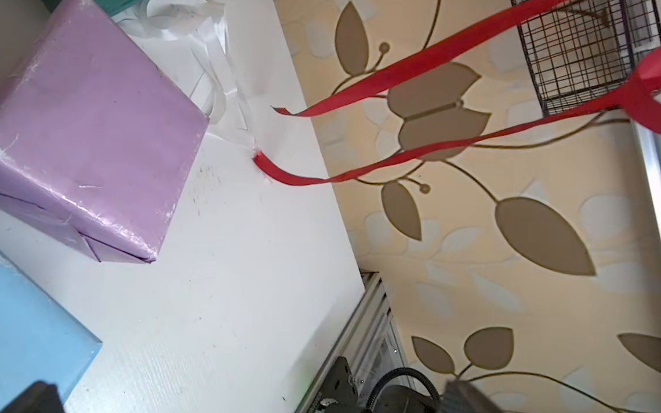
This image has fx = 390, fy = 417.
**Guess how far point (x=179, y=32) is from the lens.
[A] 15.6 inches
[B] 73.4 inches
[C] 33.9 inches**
A

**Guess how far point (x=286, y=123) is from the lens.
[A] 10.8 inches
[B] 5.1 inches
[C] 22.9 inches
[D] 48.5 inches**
C

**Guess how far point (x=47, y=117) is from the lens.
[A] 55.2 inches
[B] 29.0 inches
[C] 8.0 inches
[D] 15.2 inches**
C

